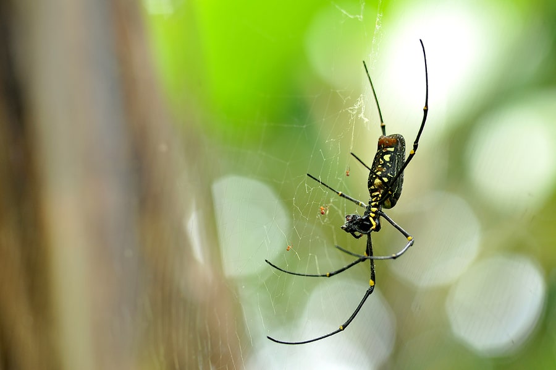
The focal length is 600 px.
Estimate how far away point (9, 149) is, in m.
0.163
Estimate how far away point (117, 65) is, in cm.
17.0
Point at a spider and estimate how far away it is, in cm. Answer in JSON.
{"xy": [378, 200], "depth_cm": 24.6}
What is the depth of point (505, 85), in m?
0.305
